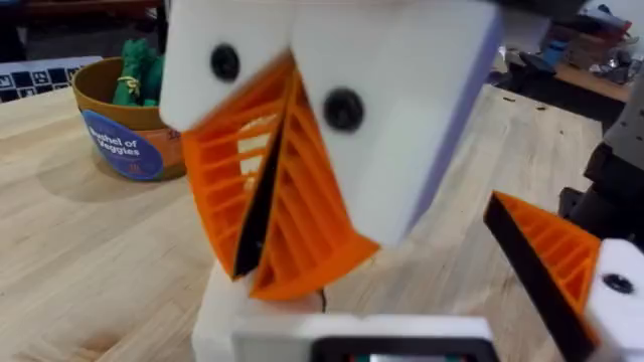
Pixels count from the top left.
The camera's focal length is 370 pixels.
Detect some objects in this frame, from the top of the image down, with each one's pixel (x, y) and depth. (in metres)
1. green plush vegetable: [137, 56]; 0.423 m
2. black and white checkerboard: [26, 78]; 1.250 m
3. green plush vegetable: [151, 85]; 0.433 m
4. brown bucket: [134, 140]; 0.369 m

